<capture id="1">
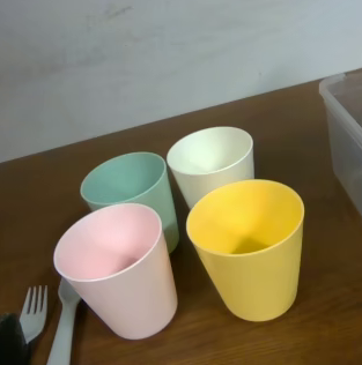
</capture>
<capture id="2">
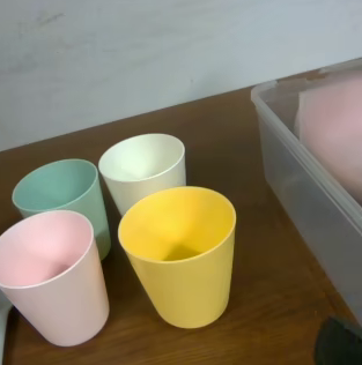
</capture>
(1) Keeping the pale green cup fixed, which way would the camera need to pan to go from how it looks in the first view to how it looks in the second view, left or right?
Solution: Right
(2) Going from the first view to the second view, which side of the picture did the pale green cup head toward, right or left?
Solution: Left
